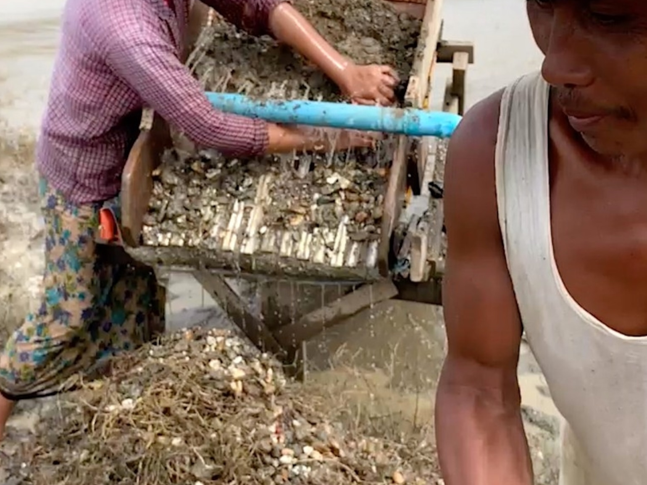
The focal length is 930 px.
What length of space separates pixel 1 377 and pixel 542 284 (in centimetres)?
239

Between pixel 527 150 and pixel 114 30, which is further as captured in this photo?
pixel 114 30

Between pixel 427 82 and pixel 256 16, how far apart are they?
0.62m

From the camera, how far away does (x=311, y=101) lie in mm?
2729

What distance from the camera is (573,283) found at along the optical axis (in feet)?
4.12

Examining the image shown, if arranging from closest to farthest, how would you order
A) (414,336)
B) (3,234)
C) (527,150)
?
1. (527,150)
2. (414,336)
3. (3,234)

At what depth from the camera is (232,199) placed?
9.19ft

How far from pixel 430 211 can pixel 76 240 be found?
1.13 metres

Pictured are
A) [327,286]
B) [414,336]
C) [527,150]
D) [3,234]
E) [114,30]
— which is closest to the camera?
[527,150]

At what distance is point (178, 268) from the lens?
2.85 metres

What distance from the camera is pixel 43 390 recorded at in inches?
126

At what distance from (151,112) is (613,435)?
182 centimetres

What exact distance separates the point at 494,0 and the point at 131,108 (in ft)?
25.1

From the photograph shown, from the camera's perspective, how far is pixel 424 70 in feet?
9.96

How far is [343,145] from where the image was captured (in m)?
2.83

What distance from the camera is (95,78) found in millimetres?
2726

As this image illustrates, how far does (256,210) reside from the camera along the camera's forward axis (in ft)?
9.04

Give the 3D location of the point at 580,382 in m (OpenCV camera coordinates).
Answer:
(0.36, 0.20, 1.33)

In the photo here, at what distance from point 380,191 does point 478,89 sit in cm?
475

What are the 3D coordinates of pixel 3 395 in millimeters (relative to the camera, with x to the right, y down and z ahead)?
(-1086, 520, 3231)

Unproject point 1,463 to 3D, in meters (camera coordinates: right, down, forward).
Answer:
(-1.01, 0.69, 2.98)

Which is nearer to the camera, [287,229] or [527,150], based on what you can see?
[527,150]
